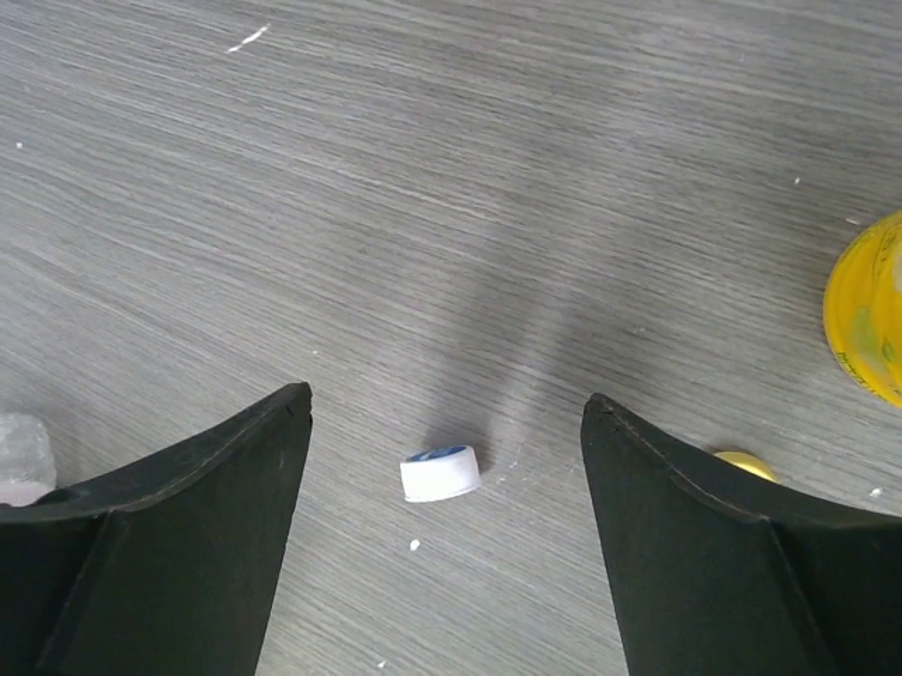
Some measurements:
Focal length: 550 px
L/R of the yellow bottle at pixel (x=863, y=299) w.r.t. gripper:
right
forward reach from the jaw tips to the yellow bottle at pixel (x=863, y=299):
23 mm
